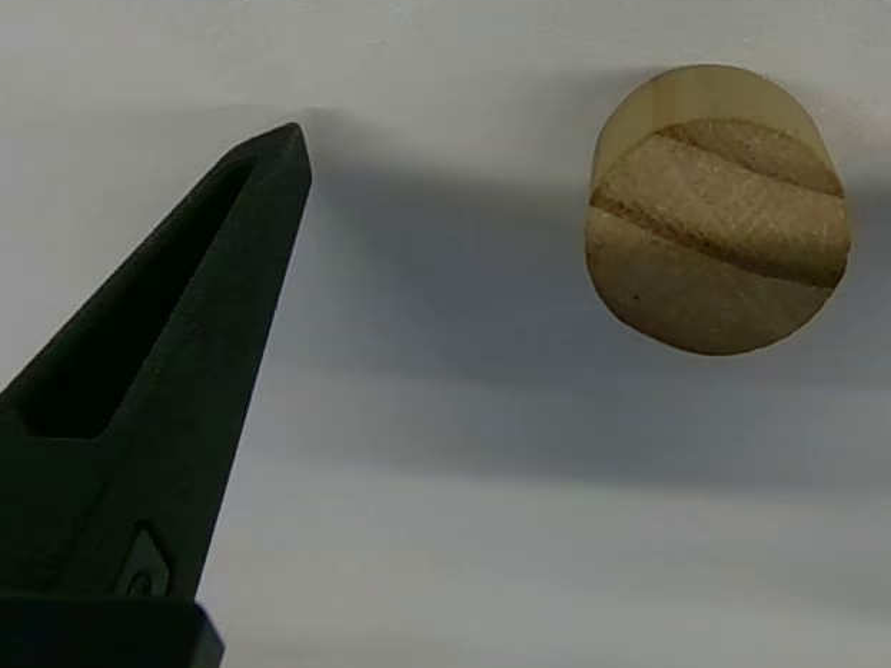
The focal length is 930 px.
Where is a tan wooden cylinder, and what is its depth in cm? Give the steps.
Pixel: (715, 215)
Opposite edges: (590, 195), (849, 226)
Span in the image = √((849 − 590)² + (226 − 195)²) = 261 px
Real span ≈ 2.9 cm
Distance from the camera = focal length × real span / span in the image = 930 × 2.9 / 261 = 10.3 cm
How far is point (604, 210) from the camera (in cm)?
10.4
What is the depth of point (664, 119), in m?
0.103
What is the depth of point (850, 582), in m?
0.169
